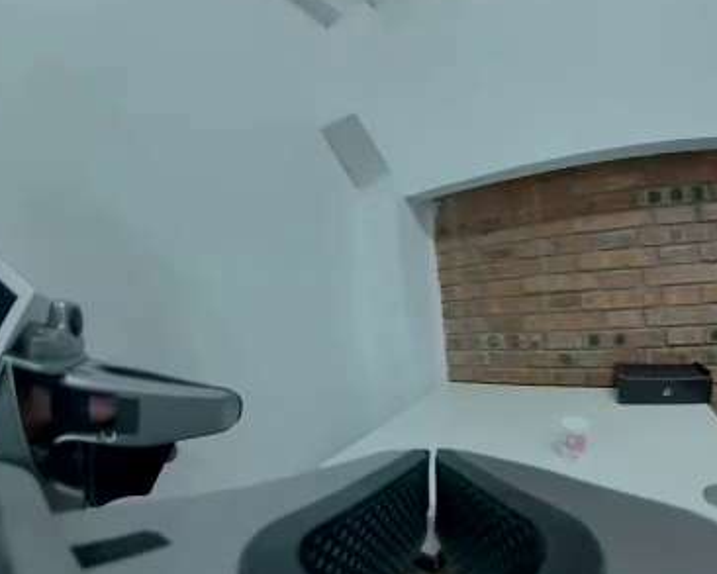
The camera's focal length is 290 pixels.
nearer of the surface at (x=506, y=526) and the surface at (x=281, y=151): the surface at (x=506, y=526)
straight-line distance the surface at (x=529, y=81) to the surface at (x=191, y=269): 39 inches
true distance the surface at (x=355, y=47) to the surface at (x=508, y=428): 53 inches
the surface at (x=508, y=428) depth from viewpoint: 22 inches
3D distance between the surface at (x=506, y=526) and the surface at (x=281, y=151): 36 inches
